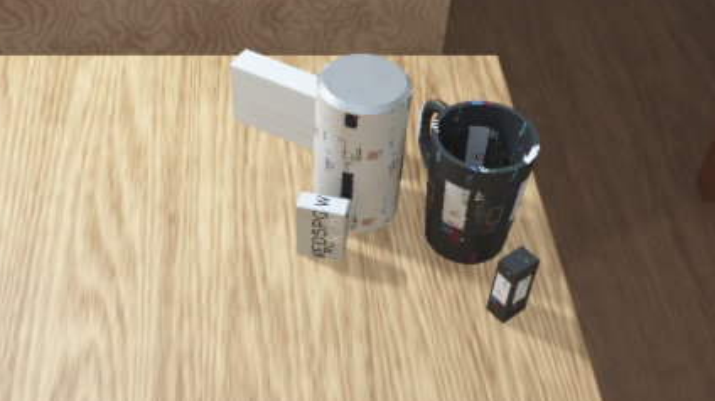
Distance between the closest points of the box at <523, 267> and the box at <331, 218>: 4 inches
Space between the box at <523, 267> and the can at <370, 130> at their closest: 4 inches
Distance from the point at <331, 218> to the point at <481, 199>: 4 inches
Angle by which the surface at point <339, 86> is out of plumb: 89°
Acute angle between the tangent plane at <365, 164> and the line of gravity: 0°
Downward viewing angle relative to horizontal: 44°
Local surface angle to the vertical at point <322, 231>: 0°
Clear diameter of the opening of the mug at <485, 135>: 3 inches
